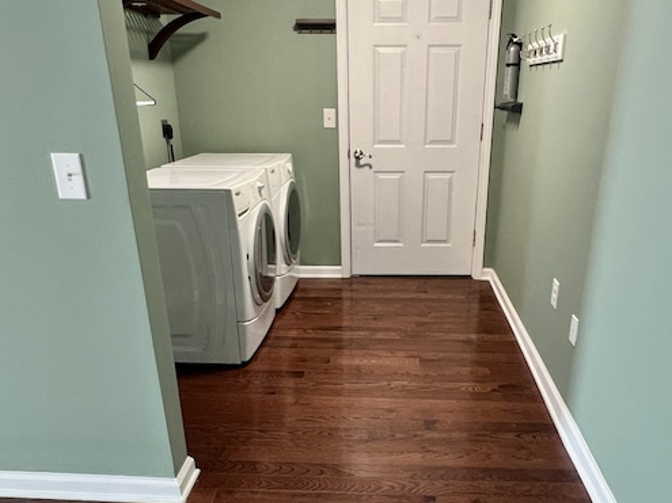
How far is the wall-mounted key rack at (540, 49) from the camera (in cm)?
263.5
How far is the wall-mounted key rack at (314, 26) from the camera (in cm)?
339.5
